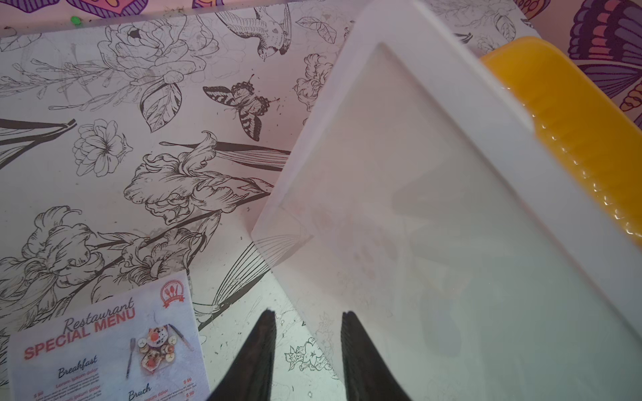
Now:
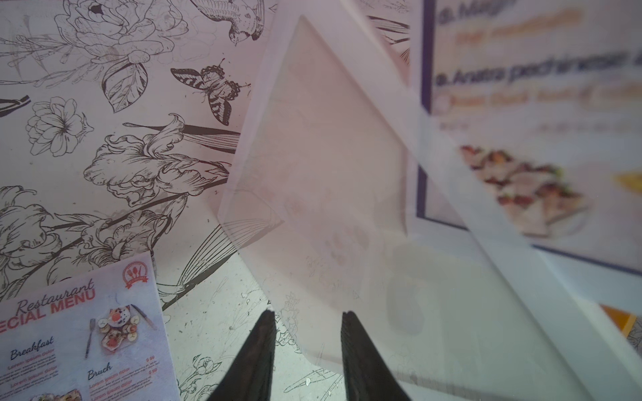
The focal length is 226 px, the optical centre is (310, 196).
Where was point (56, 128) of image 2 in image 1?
[99, 149]
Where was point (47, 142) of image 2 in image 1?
[91, 163]
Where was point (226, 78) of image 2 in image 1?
[255, 94]
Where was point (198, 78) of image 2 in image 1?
[228, 95]
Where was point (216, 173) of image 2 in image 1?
[248, 189]
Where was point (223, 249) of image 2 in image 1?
[257, 268]
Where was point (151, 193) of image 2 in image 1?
[187, 211]
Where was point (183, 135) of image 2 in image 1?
[215, 152]
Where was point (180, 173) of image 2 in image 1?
[213, 191]
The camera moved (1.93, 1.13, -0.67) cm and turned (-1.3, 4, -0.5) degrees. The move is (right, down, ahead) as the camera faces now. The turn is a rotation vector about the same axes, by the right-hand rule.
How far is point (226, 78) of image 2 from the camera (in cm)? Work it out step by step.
Match in image 1: (255, 94)
Lens distortion: small, but non-square pixels can throw off triangulation
Estimated depth ~ 29.6 cm
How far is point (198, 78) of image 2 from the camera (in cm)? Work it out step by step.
Match in image 1: (228, 95)
Lens distortion: small, but non-square pixels can throw off triangulation
Estimated depth ~ 28.7 cm
